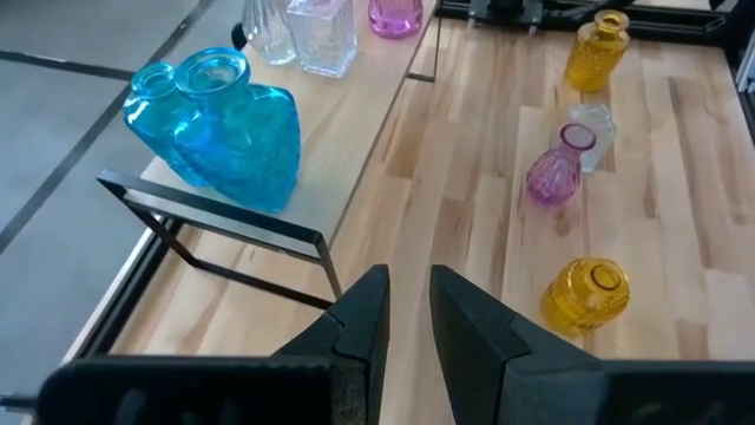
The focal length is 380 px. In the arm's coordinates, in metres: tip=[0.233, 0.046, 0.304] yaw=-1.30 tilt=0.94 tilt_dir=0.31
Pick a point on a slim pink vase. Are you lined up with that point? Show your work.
Slim pink vase: at (555, 175)
Where the gripper would land if lowered straight down: (410, 415)
Error right in the image: about 0.177 m
Error up in the image: about 0.240 m
Image right, in the arm's axes = (cos(yaw), sin(yaw)) = (cos(-1.30), sin(-1.30)) = (0.267, -0.964)
Image up, in the arm's axes = (-sin(yaw), cos(yaw)) = (0.964, 0.267)
Move = error right * image right + error up * image up = 0.177 * (0.267, -0.964) + 0.240 * (0.964, 0.267) = (0.279, -0.107) m
Goal = tip + move = (0.233, 0.046) + (0.279, -0.107) = (0.512, -0.061) m
Length of the move = sqrt(0.279^2 + (-0.107)^2) = 0.299 m
Lined up (within 0.02 m)? 0.299 >= 0.02, so no
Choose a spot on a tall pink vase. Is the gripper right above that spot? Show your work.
Tall pink vase: at (392, 25)
Where the gripper would land if lowered straight down: (410, 415)
Error right in the image: about -0.005 m
Error up in the image: about 0.374 m
Image right, in the arm's axes = (cos(yaw), sin(yaw)) = (cos(-1.30), sin(-1.30)) = (0.267, -0.964)
Image up, in the arm's axes = (-sin(yaw), cos(yaw)) = (0.964, 0.267)
Move = error right * image right + error up * image up = -0.005 * (0.267, -0.964) + 0.374 * (0.964, 0.267) = (0.359, 0.105) m
Goal = tip + move = (0.233, 0.046) + (0.359, 0.105) = (0.592, 0.151) m
Length of the move = sqrt(0.359^2 + 0.105^2) = 0.374 m
Lined up (within 0.02 m)? 0.374 >= 0.02, so no
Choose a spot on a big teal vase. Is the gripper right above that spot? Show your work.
Big teal vase: at (240, 135)
Where the gripper would land if lowered straight down: (410, 415)
Error right in the image: about -0.105 m
Error up in the image: about 0.136 m
Image right, in the arm's axes = (cos(yaw), sin(yaw)) = (cos(-1.30), sin(-1.30)) = (0.267, -0.964)
Image up, in the arm's axes = (-sin(yaw), cos(yaw)) = (0.964, 0.267)
Move = error right * image right + error up * image up = -0.105 * (0.267, -0.964) + 0.136 * (0.964, 0.267) = (0.103, 0.138) m
Goal = tip + move = (0.233, 0.046) + (0.103, 0.138) = (0.336, 0.184) m
Length of the move = sqrt(0.103^2 + 0.138^2) = 0.172 m
Lined up (within 0.02 m)? 0.172 >= 0.02, so no
